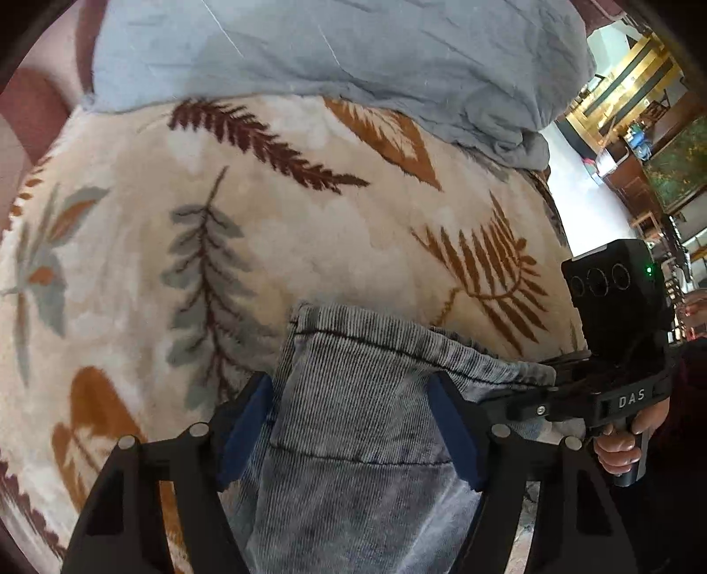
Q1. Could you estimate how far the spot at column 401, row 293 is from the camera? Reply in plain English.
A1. The camera is 149 millimeters from the spot at column 401, row 293.

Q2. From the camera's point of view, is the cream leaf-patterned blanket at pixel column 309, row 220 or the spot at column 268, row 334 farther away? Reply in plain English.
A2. It would be the cream leaf-patterned blanket at pixel column 309, row 220.

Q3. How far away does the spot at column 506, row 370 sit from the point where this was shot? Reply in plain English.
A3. It's 121 millimeters away.

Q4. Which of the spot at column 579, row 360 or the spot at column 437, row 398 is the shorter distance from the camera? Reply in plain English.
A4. I'd say the spot at column 437, row 398.

